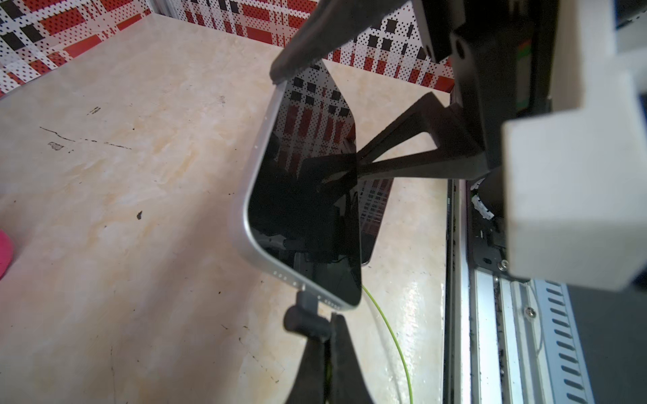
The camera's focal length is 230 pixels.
In camera coordinates, the black plug at 306,316 has a depth of 7.1 centimeters.
Measured from the camera, the surface at 148,69 is 43.0 centimeters away.
Looking through the camera, the surface at 156,143 is about 34.2 centimeters away.
